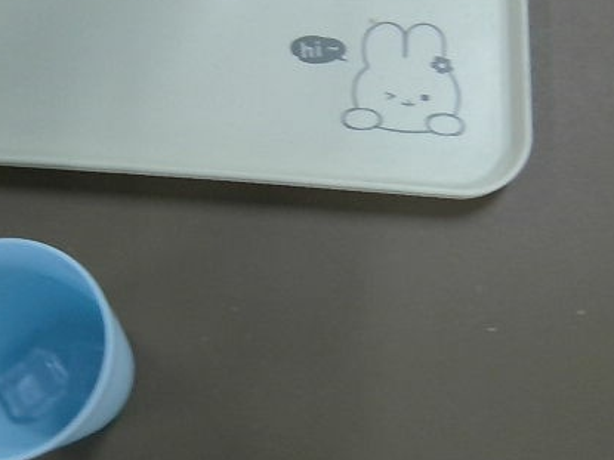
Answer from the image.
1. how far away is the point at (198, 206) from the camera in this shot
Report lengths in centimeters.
Depth: 32.8 cm.
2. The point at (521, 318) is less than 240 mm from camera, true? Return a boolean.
False
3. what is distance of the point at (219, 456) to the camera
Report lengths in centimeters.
29.4 cm from the camera.
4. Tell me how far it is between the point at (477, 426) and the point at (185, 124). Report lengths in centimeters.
Around 19.7 cm, point to point.
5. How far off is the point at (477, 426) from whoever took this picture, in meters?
Roughly 0.301 m from the viewpoint.
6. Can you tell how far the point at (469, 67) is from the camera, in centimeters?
Looks like 35.4 cm.
